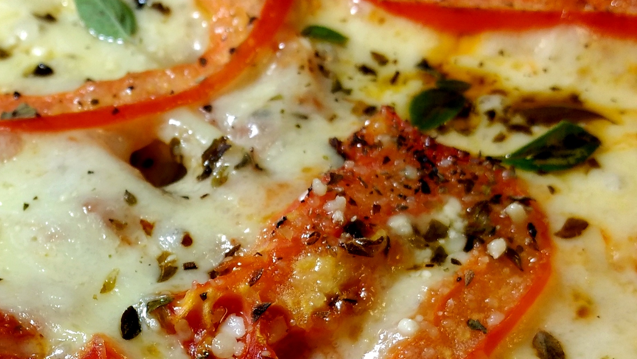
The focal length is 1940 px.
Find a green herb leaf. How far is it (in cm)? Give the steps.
Location: (555, 149)
Endpoints: (506, 163), (595, 137)
Span in pixels = √((595 - 506)² + (163 - 137)²) = 93 px
Actual span ≈ 1.2 cm
Distance = focal length × actual span / span in pixels = 1940 × 1.2 / 93 = 25.0 cm
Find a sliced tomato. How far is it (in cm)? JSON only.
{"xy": [50, 113], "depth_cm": 26.6}
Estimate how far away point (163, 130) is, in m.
0.270
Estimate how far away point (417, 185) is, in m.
0.253
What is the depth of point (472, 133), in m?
0.268
